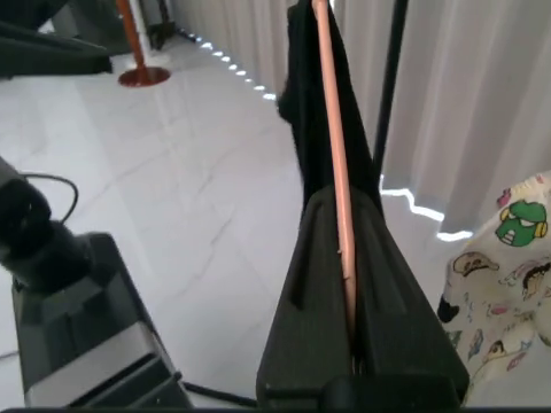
Quick one: depth of pixel (x=230, y=242)? I need it in meters.
1.66
What's the z-distance of pixel (x=274, y=86) from the camera? I need it in meters.
2.51
Which one is closer up, pixel (x=75, y=157) or pixel (x=74, y=313)?
pixel (x=74, y=313)
How far does the camera sit from pixel (x=212, y=378)? I need it in meters.
1.23
